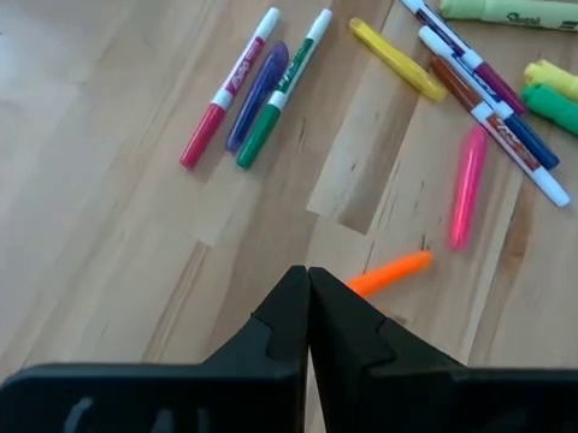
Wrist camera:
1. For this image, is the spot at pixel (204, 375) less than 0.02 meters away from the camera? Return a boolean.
false
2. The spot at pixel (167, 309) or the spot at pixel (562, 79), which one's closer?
The closer one is the spot at pixel (167, 309).
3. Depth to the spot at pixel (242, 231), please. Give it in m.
Approximately 0.254 meters.
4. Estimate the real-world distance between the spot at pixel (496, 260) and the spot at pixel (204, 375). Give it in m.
Looks like 0.272 meters.
